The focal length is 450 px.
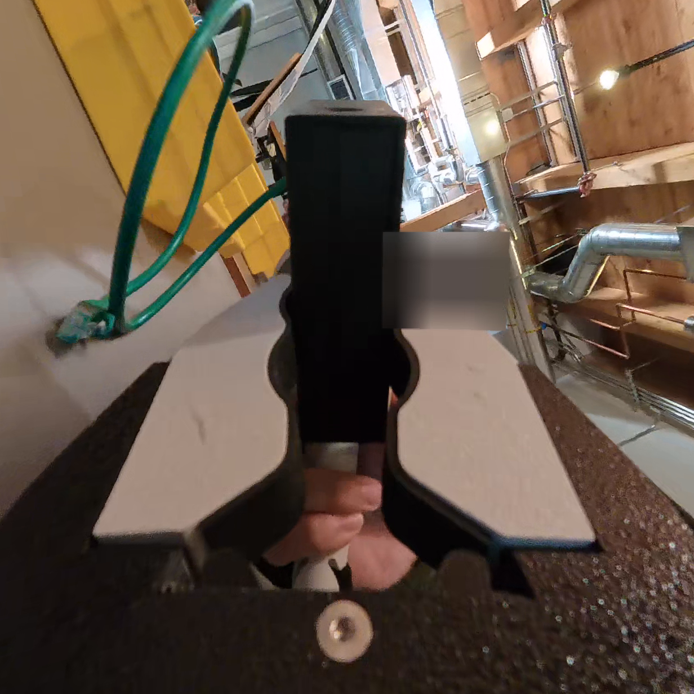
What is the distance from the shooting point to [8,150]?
0.639 feet

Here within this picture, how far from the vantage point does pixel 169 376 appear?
90 millimetres

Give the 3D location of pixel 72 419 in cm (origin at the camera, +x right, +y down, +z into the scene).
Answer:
(-9.5, 2.4, 15.9)

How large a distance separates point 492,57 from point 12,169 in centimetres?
471.0

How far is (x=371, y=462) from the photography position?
0.218 meters

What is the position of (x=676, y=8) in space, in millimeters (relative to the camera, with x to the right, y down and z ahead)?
(1904, -1962, 2496)

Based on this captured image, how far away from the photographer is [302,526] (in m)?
0.188

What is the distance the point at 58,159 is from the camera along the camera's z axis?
0.244 metres

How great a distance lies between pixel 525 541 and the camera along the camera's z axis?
64 mm

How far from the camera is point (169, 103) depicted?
0.138 meters

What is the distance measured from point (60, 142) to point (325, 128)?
0.250 metres

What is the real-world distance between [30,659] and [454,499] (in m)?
0.055

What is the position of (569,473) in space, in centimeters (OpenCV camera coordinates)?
(3.5, 1.9, 7.2)

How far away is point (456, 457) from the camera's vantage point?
7.4cm

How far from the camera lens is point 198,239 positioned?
42.5cm
